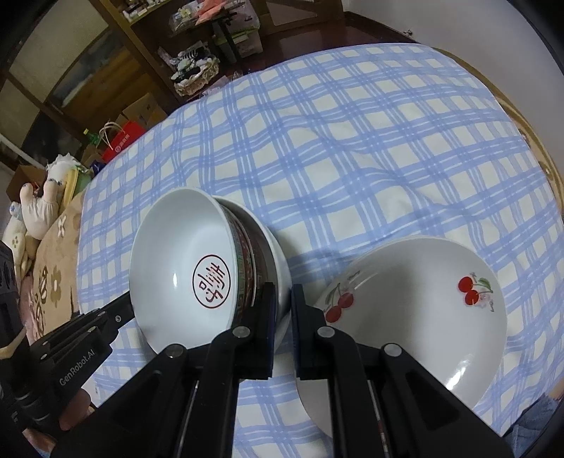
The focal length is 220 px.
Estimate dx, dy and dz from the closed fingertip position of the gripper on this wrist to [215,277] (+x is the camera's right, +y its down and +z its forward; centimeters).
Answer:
(-5.0, -0.4, 2.4)

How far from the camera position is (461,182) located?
165 millimetres

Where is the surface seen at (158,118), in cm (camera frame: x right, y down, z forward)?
(-65.2, -61.0, 89.3)

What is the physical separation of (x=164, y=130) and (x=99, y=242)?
237 mm

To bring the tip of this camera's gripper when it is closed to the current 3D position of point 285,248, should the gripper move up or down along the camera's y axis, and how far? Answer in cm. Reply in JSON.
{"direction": "up", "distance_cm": 2.3}

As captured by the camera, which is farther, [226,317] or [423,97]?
[423,97]

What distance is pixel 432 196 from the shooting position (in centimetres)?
17.3

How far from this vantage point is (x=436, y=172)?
0.177m

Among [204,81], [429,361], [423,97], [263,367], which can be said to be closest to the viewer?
[263,367]

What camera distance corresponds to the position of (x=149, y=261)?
0.156 meters

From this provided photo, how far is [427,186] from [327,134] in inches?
4.90

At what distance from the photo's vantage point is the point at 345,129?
0.729 ft

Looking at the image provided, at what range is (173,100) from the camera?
98.9cm

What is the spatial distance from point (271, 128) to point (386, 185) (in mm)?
154

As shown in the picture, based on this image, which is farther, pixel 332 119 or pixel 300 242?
pixel 332 119

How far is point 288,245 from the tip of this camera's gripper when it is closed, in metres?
0.072

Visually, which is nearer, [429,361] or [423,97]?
[429,361]

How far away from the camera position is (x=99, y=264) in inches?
11.02

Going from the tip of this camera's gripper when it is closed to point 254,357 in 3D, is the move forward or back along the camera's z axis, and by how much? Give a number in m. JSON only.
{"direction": "back", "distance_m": 0.059}

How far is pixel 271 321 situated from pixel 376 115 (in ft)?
0.821

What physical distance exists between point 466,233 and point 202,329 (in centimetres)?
24.3

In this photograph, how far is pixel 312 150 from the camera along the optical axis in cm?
21.4

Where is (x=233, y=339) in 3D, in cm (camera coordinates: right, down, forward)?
(-1.8, 3.9, 7.2)

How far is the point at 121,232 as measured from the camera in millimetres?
282

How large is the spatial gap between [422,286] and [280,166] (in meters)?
0.180

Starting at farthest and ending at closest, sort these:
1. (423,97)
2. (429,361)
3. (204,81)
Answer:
1. (204,81)
2. (423,97)
3. (429,361)

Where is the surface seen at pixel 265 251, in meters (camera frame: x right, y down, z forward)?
(-0.009, 0.010, 0.126)
